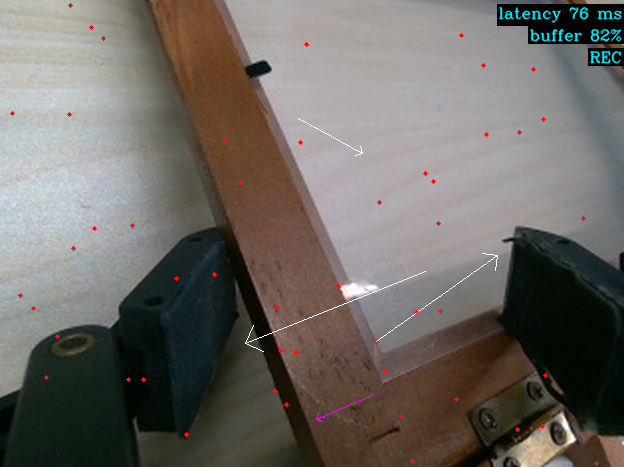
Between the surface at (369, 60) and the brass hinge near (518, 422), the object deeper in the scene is the surface at (369, 60).
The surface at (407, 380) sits 8.0 centimeters from the camera.
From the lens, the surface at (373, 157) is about 15.7 centimeters away.
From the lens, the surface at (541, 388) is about 8.2 centimeters away.
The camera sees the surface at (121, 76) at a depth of 12.6 centimeters.
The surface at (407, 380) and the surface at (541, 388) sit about 2.8 centimeters from each other.
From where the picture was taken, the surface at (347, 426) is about 7.2 centimeters away.
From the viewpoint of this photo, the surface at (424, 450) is 7.4 centimeters away.
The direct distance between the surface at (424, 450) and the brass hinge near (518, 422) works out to 2.3 centimeters.
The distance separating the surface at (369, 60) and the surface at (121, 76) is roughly 9.6 centimeters.
